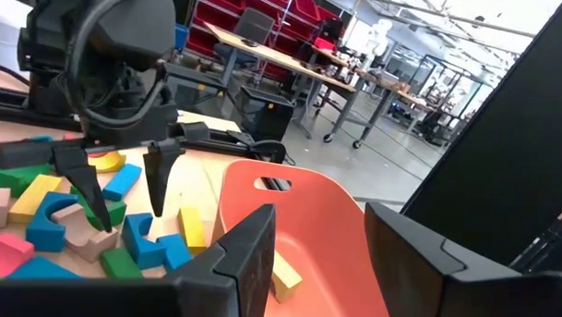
am i right that the spot at pixel (242, 250) is further from camera than the spot at pixel (105, 210)
Reply YES or NO.
Answer:
NO
How far is the spot at pixel (299, 194) from me, looking through this camera? In cm, please. Digits only.
Answer:
44.4
What distance is the spot at pixel (506, 177) from the camera at? In cm, please. Digits only.
Answer:
108.3
What is the true 3D distance from the spot at pixel (497, 47) to the spot at pixel (242, 250)? In cm, please. Digits only.
Answer:
598.6
Camera-to-spot at pixel (296, 286) range? In cm, please. Digits only.
Answer:
36.2
does the camera sit more than 200 centimeters from the spot at pixel (497, 47)
Reply YES or NO.
Answer:
YES
